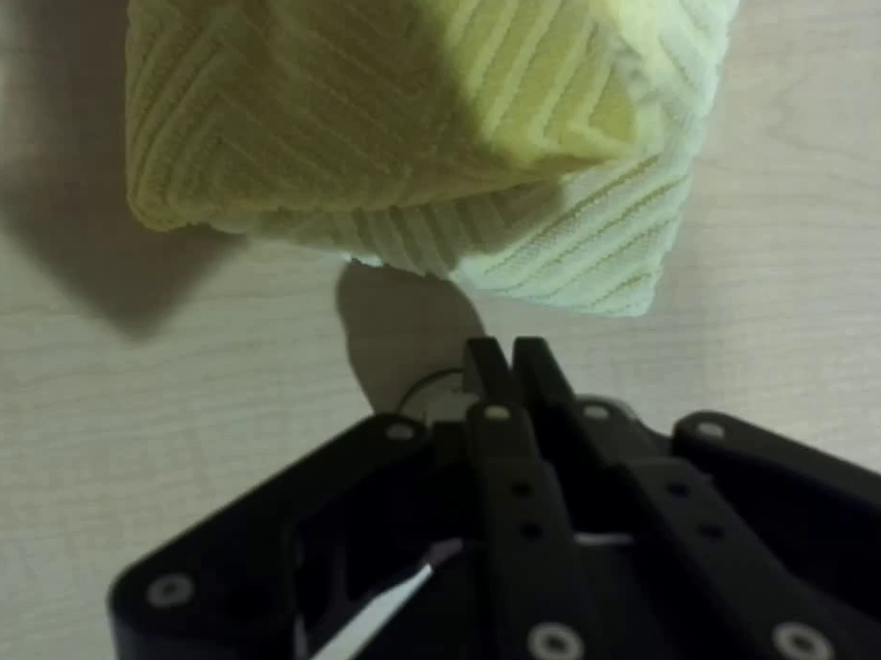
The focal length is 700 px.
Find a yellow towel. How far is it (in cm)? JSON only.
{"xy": [435, 125], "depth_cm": 18.6}
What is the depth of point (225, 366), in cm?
24.7
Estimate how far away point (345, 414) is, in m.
0.250
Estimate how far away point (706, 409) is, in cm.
25.5
